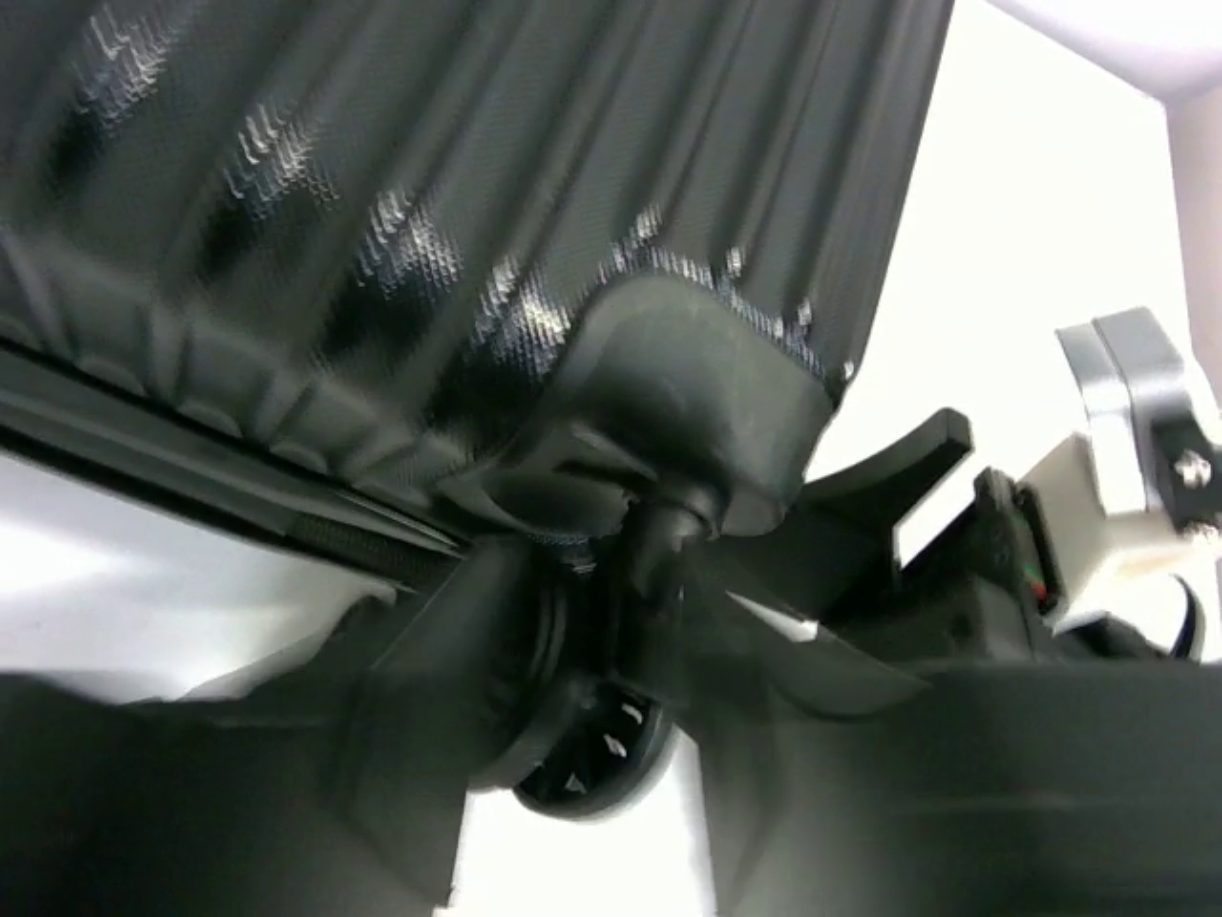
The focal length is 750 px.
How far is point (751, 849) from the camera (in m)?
0.08
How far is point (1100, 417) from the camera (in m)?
0.17
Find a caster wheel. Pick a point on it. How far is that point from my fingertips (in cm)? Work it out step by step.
Where the fingertips would meet: at (586, 551), depth ~ 14.9 cm
Caster wheel: at (589, 742), depth ~ 15.0 cm
Ahead = object depth - fingertip depth = 15.0 - 14.9 = 0.1 cm
Right of the fingertips ~ 0.0 cm
Down from the fingertips ~ 3.9 cm
Total distance = sqrt(ahead**2 + right**2 + down**2) = sqrt(0.1**2 + 0.0**2 + 3.9**2) = 3.9 cm
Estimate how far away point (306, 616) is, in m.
0.30
